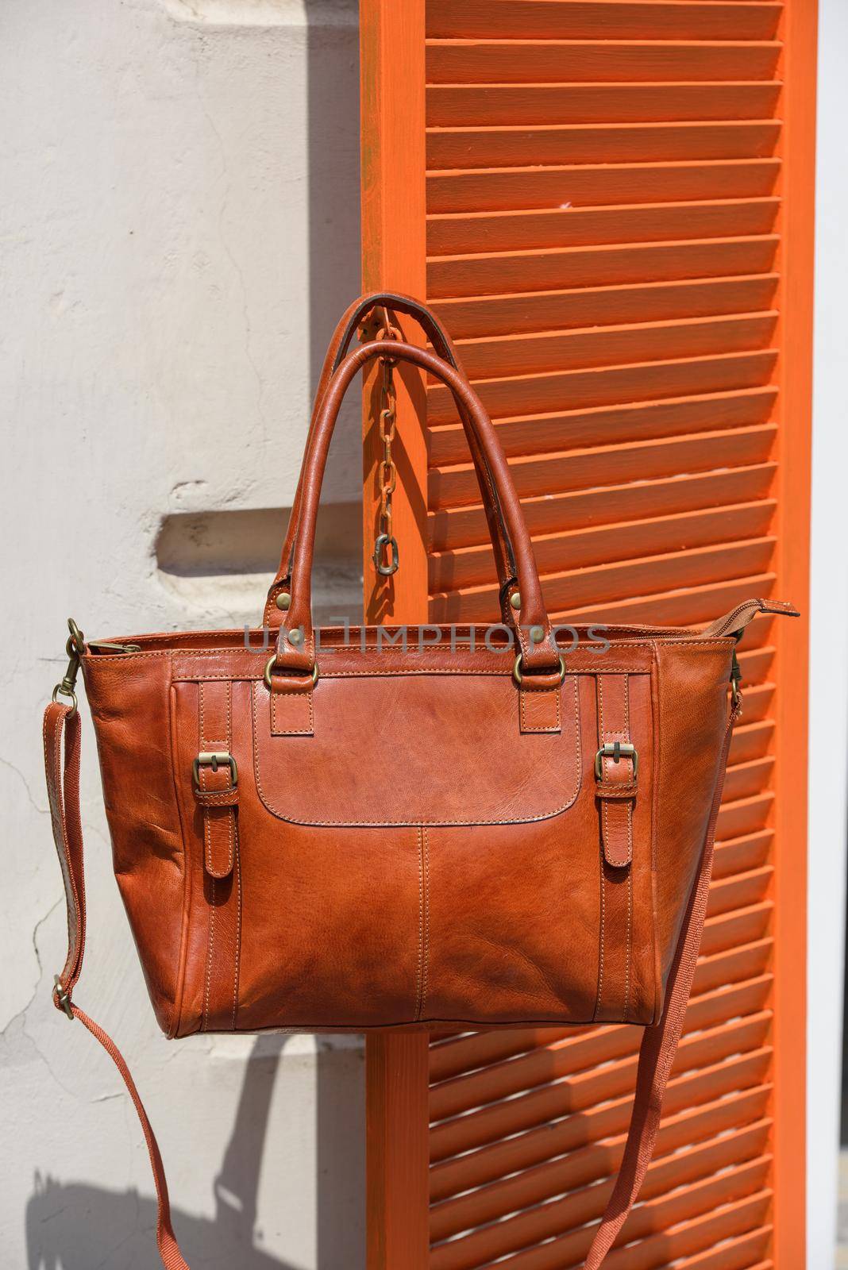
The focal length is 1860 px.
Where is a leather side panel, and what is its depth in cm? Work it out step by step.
Pixel: (141, 813)
Endpoints: (118, 657), (167, 1030)
Apparent span = sqrt((167 - 118)^2 + (1030 - 657)^2) = 376 px
Actual span: about 22.8 cm
Distance from the camera = focal length * actual span / apparent span = 1860 * 22.8 / 376 = 112.8 cm
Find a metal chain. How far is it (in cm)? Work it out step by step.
Pixel: (387, 463)
Endpoints: (385, 577), (387, 315)
Apparent span = sqrt((387 - 385)^2 + (577 - 315)^2) = 262 px
Actual span: about 17.2 cm
Distance from the camera = focal length * actual span / apparent span = 1860 * 17.2 / 262 = 122.1 cm
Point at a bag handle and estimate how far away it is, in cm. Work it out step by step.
Pixel: (503, 486)
Endpoints: (353, 352), (546, 685)
Apparent span = sqrt((546 - 353)^2 + (685 - 352)^2) = 385 px
Actual span: about 23.2 cm
Distance from the camera = focal length * actual span / apparent span = 1860 * 23.2 / 385 = 112.1 cm
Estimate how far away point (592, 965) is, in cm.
113.6
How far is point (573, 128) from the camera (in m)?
1.277
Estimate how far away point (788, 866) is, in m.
1.487
